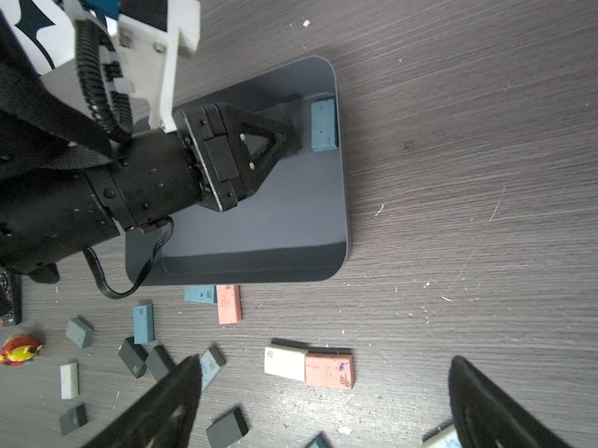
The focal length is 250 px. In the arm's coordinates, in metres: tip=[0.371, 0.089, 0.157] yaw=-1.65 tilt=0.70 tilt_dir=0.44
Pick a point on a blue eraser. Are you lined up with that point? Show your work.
Blue eraser: pixel (323, 126)
Spot straight below the gripper: (395, 305)
Offset right in the image ≈ -0.063 m
Offset up in the image ≈ 0.158 m
Image right, in the arm's axes = (cos(yaw), sin(yaw)) = (cos(-1.65), sin(-1.65)) = (-0.079, -0.997)
Image up, in the arm's axes = (-sin(yaw), cos(yaw)) = (0.997, -0.079)
Move = offset right · image right + offset up · image up = -0.063 · (-0.079, -0.997) + 0.158 · (0.997, -0.079) = (0.163, 0.050) m
Target = tip + move = (0.371, 0.089) + (0.163, 0.050) = (0.534, 0.139) m
Distance to move = √(0.163² + 0.050²) = 0.170 m
Lined up (within 0.02 m)? 0.170 ≥ 0.02, so no
